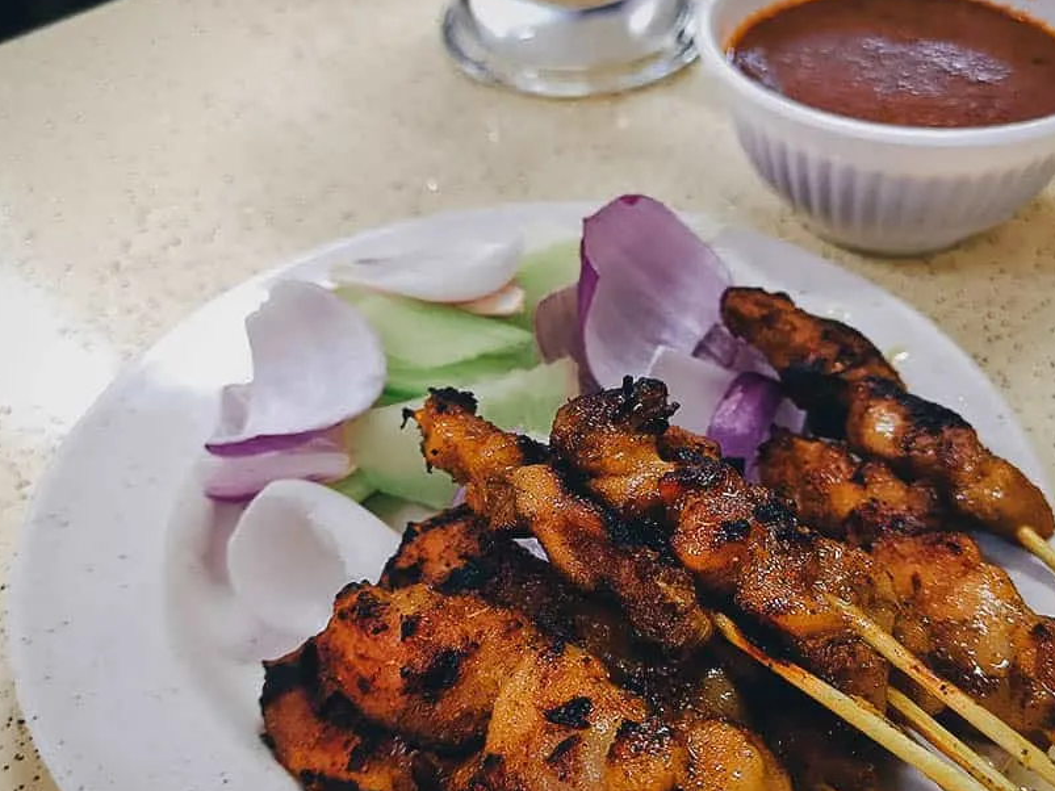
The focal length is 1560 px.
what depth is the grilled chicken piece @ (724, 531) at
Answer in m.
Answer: around 0.304 m
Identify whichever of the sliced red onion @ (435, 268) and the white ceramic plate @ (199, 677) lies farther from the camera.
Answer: the sliced red onion
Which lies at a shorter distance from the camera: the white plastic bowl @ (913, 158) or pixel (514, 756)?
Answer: pixel (514, 756)
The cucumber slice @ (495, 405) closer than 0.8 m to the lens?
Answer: yes
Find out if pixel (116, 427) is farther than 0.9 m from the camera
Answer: no
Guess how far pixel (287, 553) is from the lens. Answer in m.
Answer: around 0.356 m
